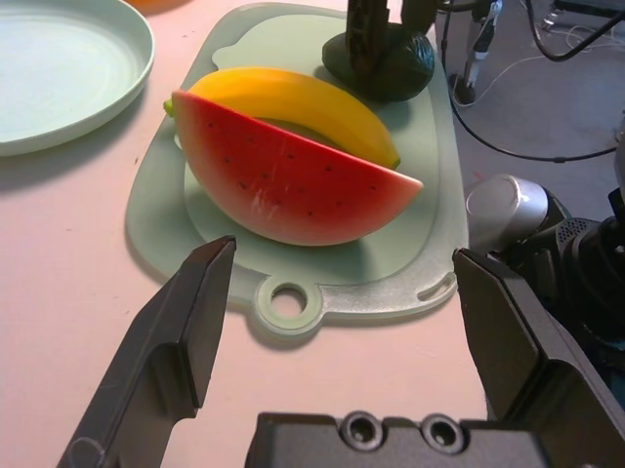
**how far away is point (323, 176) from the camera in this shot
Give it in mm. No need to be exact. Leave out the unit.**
179

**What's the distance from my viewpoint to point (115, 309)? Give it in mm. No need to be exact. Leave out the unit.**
183

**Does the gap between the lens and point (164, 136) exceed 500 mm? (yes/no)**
No.

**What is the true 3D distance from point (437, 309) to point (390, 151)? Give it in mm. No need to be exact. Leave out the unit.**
105

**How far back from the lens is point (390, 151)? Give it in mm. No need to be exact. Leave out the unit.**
248

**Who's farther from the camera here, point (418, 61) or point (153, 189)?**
point (418, 61)

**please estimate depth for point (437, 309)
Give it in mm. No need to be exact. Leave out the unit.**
202

